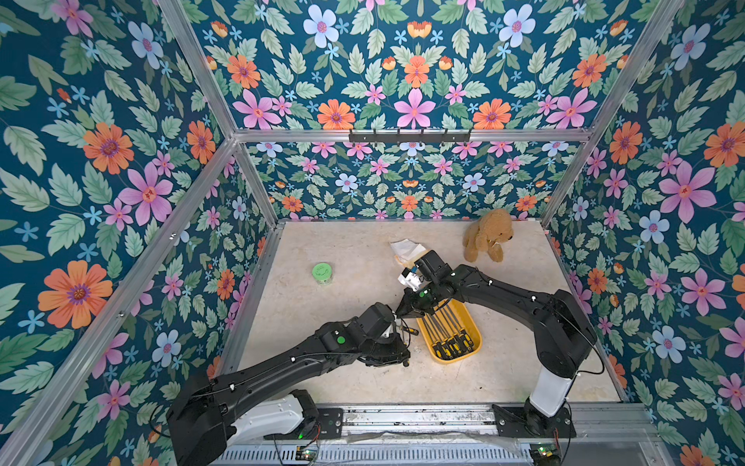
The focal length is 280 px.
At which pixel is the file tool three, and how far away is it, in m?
(453, 337), 0.897 m
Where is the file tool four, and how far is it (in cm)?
(453, 343), 86.9 cm
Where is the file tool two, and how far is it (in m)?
(461, 340), 0.885 m
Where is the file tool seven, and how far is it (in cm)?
(437, 344), 87.7 cm
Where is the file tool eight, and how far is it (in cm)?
(414, 332), 90.0 cm
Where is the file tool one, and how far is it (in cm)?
(466, 338), 88.5 cm
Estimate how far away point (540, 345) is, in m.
0.501
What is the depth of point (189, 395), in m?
0.417
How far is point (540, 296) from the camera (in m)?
0.526
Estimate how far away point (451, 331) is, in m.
0.913
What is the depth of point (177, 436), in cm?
42.7
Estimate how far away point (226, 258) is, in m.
0.955
